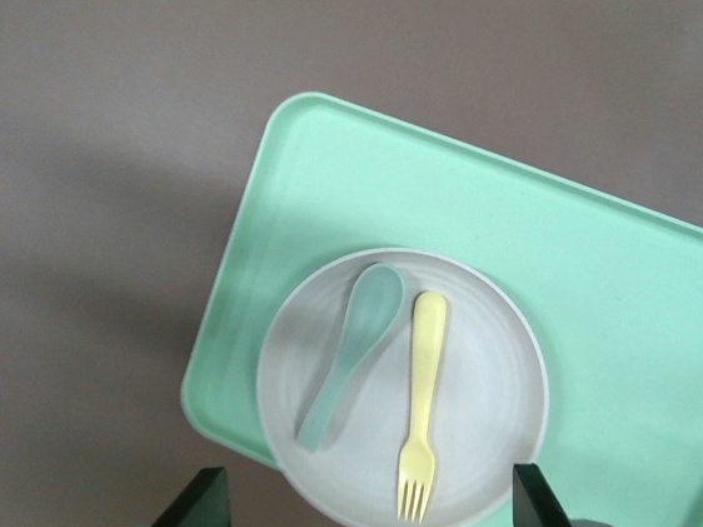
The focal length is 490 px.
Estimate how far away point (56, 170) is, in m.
0.381
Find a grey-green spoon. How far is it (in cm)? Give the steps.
Pixel: (379, 289)
Endpoints: (311, 451), (391, 265)
Size in pixels = sqrt((391 - 311)**2 + (451 - 265)**2) = 202 px
Real size ~ 15.0 cm
Distance = focal length * real size / size in pixels = 490 * 15.0 / 202 = 36.4 cm
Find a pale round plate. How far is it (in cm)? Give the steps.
Pixel: (490, 399)
Endpoints: (321, 509), (480, 275)
Size in pixels = sqrt((480 - 321)**2 + (509 - 275)**2) = 283 px
Real size ~ 19.9 cm
Distance = focal length * real size / size in pixels = 490 * 19.9 / 283 = 34.5 cm
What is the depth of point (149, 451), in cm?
38.7
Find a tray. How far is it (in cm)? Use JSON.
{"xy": [666, 322], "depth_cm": 31.8}
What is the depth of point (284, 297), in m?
0.355
